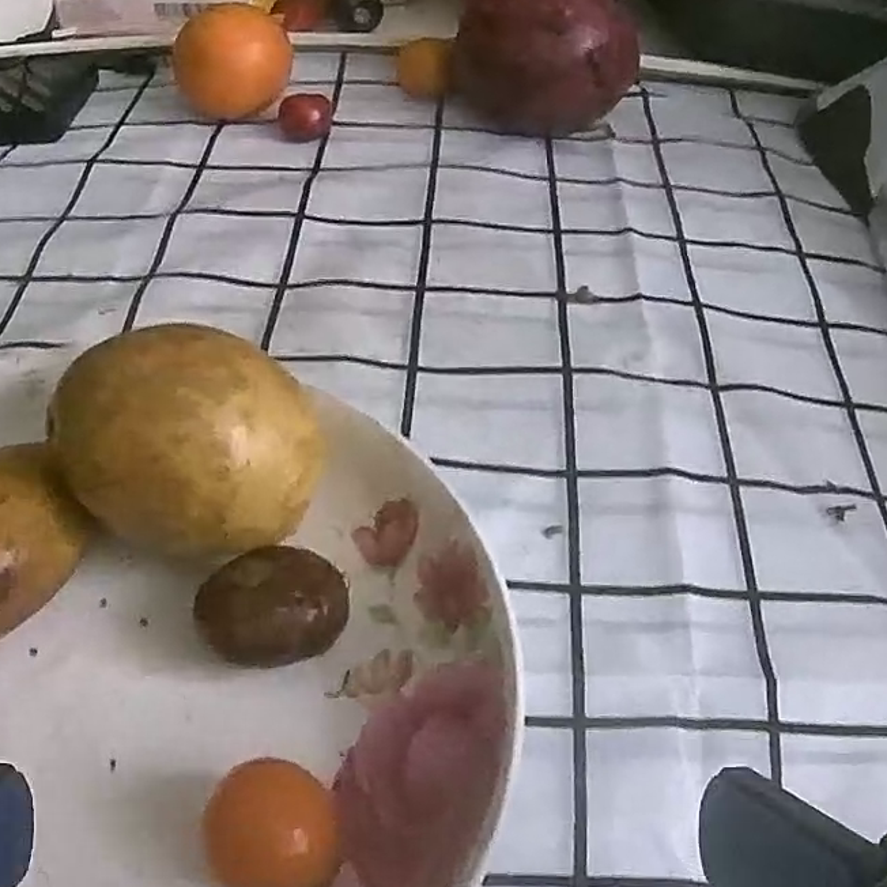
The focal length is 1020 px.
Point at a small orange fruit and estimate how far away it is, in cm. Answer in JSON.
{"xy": [271, 830], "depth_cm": 18.6}
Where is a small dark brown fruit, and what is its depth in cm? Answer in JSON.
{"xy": [271, 603], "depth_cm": 22.0}
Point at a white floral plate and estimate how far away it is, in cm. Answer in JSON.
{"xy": [438, 589], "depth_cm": 22.8}
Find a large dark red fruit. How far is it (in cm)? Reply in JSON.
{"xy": [547, 52], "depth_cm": 36.3}
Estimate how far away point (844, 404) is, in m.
0.30
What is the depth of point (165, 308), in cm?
33.0
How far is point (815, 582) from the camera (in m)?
0.25
